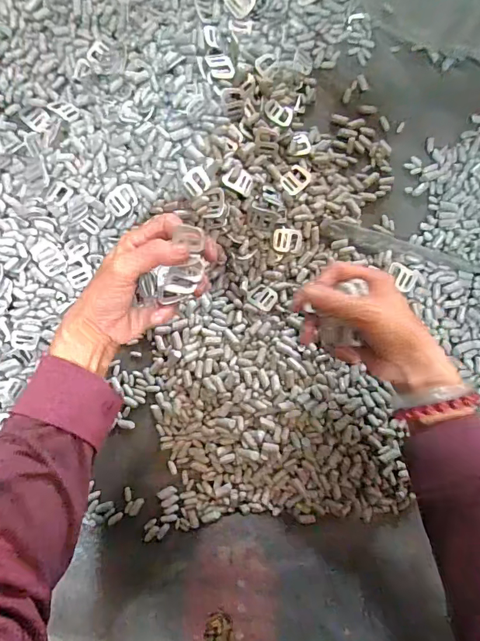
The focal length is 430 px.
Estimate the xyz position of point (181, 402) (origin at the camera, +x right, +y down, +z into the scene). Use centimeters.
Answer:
(-6.5, 9.1, 47.3)

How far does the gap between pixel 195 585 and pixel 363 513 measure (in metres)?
0.197

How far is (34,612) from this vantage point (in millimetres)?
274

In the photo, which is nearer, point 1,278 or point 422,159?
point 1,278

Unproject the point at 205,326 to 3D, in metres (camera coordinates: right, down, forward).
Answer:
(-0.039, 0.007, 0.482)

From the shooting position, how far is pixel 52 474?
0.302 metres

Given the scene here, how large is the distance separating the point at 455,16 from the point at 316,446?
1.600ft

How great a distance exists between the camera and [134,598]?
0.454 meters

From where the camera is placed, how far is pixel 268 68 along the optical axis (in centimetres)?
46.7

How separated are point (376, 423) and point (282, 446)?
0.332 feet

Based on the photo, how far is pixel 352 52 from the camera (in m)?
0.513

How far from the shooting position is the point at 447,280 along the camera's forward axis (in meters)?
0.476

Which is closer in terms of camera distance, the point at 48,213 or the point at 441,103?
the point at 48,213

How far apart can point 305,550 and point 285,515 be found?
39 millimetres

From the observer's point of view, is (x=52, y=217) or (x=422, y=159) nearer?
(x=52, y=217)

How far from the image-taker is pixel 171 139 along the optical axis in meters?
0.442

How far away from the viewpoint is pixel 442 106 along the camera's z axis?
1.675 feet

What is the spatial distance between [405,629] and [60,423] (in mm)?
401

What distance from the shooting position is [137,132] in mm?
442

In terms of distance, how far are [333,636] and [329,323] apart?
0.310 meters

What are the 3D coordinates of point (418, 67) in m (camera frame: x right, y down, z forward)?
(0.217, -0.306, 0.514)
